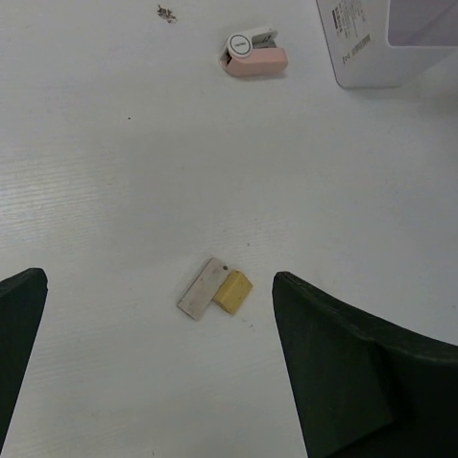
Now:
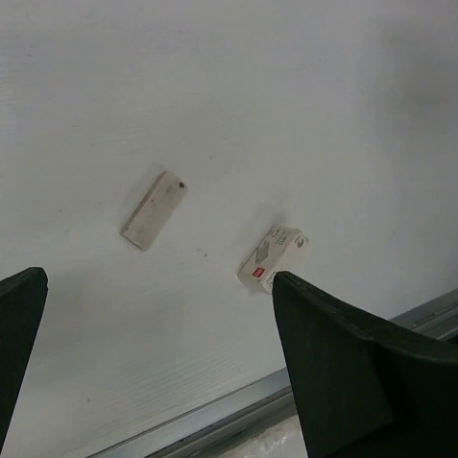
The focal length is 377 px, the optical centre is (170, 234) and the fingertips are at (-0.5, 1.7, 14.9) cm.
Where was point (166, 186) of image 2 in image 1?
[212, 268]
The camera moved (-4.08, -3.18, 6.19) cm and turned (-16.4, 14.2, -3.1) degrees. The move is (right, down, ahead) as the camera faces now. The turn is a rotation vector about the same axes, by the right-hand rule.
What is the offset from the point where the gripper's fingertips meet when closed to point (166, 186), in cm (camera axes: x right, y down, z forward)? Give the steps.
In image 1: (212, 268)
Lens distortion: small
Without the rotation = (212, 268) rotated by (16.4, -14.2, 3.1) degrees = (118, 158)
Shift in x = 118 - 166 = -48 px
Pixels from centre = 118 - 170 = -52 px
Depth = (focal length * move right - pixels from centre * move ahead) / shift = (377 * (-4.08) - (-52) * 6.19) / (-48) = (-1538.16 - (-321.88)) / (-48) = -1216.28 / (-48) = 25.3 cm
Right of the camera = (x - centre x) * depth / focal length = (166 - 170) * 25.3 / 377 = -0.3 cm
Down from the camera = (y - centre y) * depth / focal length = (186 - 234) * 25.3 / 377 = -3.2 cm
From the fingertips = (right, down, depth) - fingertips = (-0.3, -3.2, 25.3) - (-0.5, 1.7, 14.9) = (0.2, -4.9, 10.4) cm
Would closing now pinch that exact spot? no
